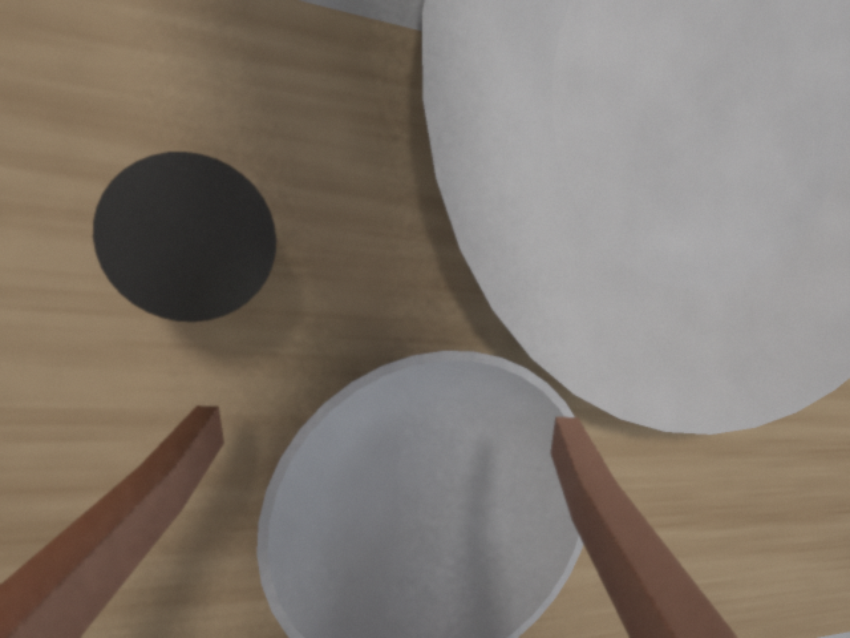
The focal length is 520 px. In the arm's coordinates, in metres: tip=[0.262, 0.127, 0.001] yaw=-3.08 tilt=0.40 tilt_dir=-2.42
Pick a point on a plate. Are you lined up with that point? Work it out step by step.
Plate: pixel (654, 194)
Where the gripper would land: (360, 391)
Error right in the picture ≈ 0.116 m
Error up in the picture ≈ 0.065 m
Picture right, in the arm's axes = (cos(yaw), sin(yaw)) = (cos(-3.08), sin(-3.08)) = (-0.998, -0.062)
Picture up, in the arm's axes = (-sin(yaw), cos(yaw)) = (0.062, -0.998)
Move = error right · picture right + error up · picture up = 0.116 · (-0.998, -0.062) + 0.065 · (0.062, -0.998) = (-0.112, -0.072) m
Target = tip + move = (0.262, 0.127) + (-0.112, -0.072) = (0.150, 0.055) m
Length of the move = √((-0.112)² + (-0.072)²) = 0.133 m
Lined up (within 0.02 m)? 0.133 ≥ 0.02, so no
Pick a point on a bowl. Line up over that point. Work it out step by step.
Bowl: pixel (420, 505)
Where the gripper would land: (360, 391)
Error right in the picture ≈ 0.026 m
Error up in the picture ≈ -0.051 m
Picture right, in the arm's axes = (cos(yaw), sin(yaw)) = (cos(-3.08), sin(-3.08)) = (-0.998, -0.062)
Picture up, in the arm's axes = (-sin(yaw), cos(yaw)) = (0.062, -0.998)
Move = error right · picture right + error up · picture up = 0.026 · (-0.998, -0.062) + (-0.051) · (0.062, -0.998) = (-0.029, 0.049) m
Target = tip + move = (0.262, 0.127) + (-0.029, 0.049) = (0.233, 0.176) m
Length of the move = √((-0.029)² + 0.049²) = 0.057 m
Lined up to begin with (within 0.02 m)? 0.057 ≥ 0.02, so no
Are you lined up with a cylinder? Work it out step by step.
Cylinder: pixel (183, 237)
Where the gripper would land: (360, 391)
Error right in the picture ≈ -0.044 m
Error up in the picture ≈ 0.045 m
Picture right, in the arm's axes = (cos(yaw), sin(yaw)) = (cos(-3.08), sin(-3.08)) = (-0.998, -0.062)
Picture up, in the arm's axes = (-sin(yaw), cos(yaw)) = (0.062, -0.998)
Move = error right · picture right + error up · picture up = -0.044 · (-0.998, -0.062) + 0.045 · (0.062, -0.998) = (0.047, -0.042) m
Target = tip + move = (0.262, 0.127) + (0.047, -0.042) = (0.309, 0.085) m
Length of the move = √(0.047² + (-0.042)²) = 0.063 m
Lined up (within 0.02 m)? 0.063 ≥ 0.02, so no
